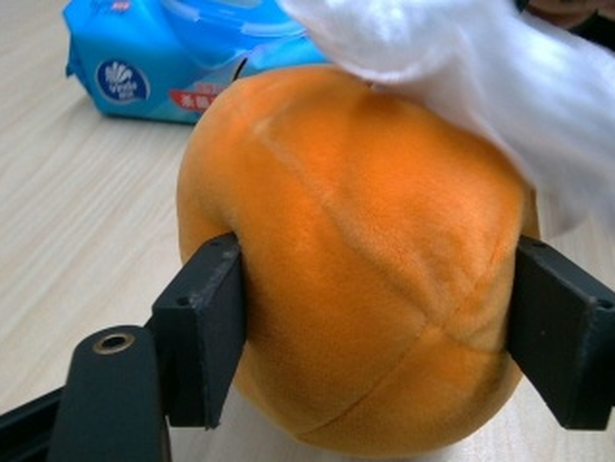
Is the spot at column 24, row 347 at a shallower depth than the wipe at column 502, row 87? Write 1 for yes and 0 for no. 0
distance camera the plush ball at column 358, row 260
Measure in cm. 7.6 centimeters
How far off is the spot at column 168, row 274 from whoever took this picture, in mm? 207 millimeters
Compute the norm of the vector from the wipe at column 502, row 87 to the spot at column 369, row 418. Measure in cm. 8.0 centimeters
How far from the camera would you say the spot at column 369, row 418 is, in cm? 8.2 centimeters
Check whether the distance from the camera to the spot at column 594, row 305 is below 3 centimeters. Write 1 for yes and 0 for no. 0
